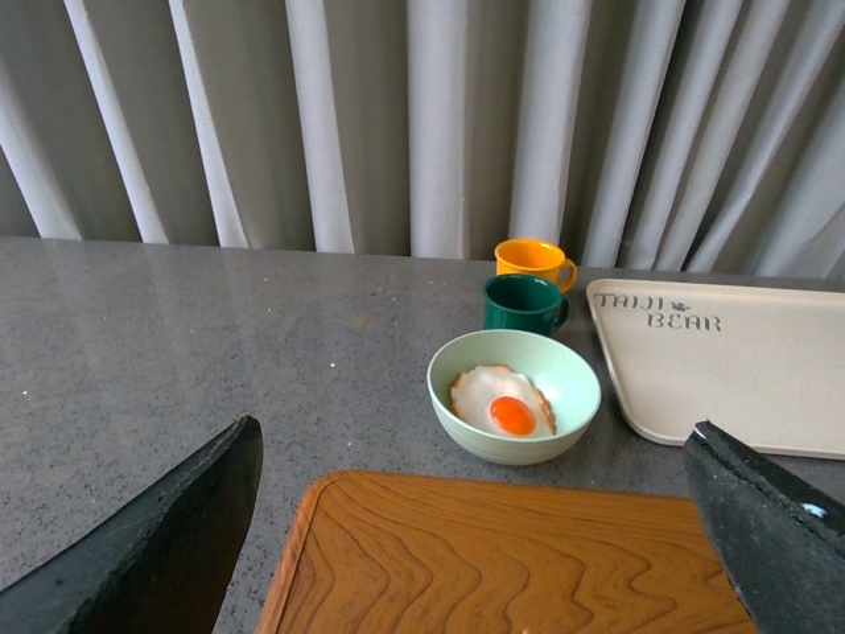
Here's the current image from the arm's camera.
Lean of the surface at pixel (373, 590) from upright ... 89 deg
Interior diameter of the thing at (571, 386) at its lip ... 128 millimetres
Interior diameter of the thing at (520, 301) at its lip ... 66 millimetres
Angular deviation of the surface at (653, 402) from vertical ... 89 deg
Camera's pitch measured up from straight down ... 58 deg
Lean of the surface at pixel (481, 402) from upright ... 78 deg
